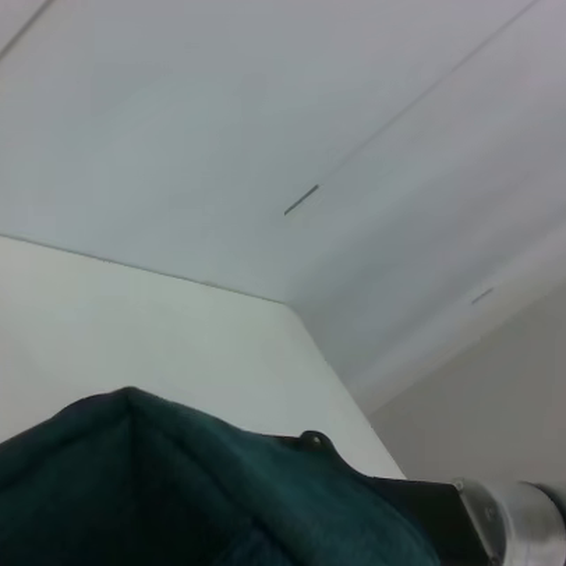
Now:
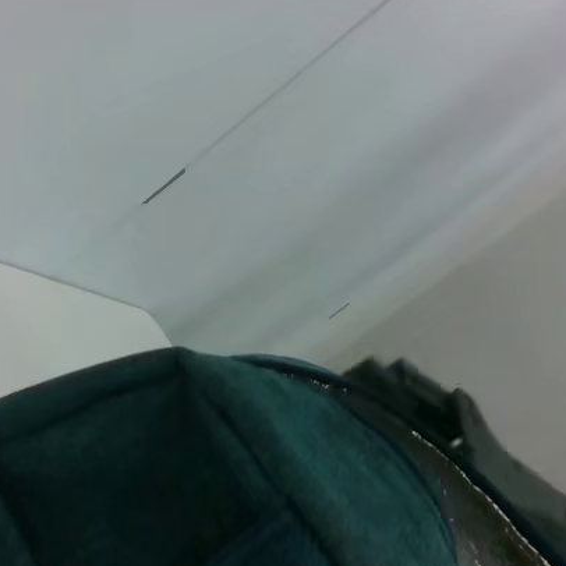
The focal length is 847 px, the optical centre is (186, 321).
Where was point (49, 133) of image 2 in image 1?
[198, 169]
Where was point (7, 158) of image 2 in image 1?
[164, 191]
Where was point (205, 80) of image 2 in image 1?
[332, 113]
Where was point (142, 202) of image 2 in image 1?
[280, 215]
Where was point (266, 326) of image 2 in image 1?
[406, 313]
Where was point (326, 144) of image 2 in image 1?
[454, 151]
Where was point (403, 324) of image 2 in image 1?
[554, 305]
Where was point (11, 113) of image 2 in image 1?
[167, 158]
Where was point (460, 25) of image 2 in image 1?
out of view
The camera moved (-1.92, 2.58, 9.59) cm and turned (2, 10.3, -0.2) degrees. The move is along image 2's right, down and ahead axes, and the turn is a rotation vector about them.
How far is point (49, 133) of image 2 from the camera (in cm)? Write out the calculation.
Match in image 1: (198, 169)
Lens distortion: small
Corrected for the turn = (198, 169) rotated by (-2, -10.3, 0.2) degrees = (45, 197)
Shift in y = 197 - 133 = 64 px
Pixels from centre = 197 - 321 = -124 px
Depth = (focal length × move down - pixels from centre × move ahead) / shift = (847 × 2.58 - (-124) × 9.59) / 64 = (2185.26 - (-1189.16)) / 64 = 3374.42 / 64 = 52.7 cm
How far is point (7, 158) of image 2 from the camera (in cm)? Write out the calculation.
Match in image 1: (164, 191)
Lens distortion: small
Corrected for the turn = (164, 191) rotated by (-2, -10.3, 0.2) degrees = (10, 218)
Shift in y = 218 - 158 = 60 px
Pixels from centre = 218 - 321 = -103 px
Depth = (focal length × move down - pixels from centre × move ahead) / shift = (847 × 2.58 - (-103) × 9.59) / 60 = (2185.26 - (-987.77)) / 60 = 3173.03 / 60 = 52.9 cm
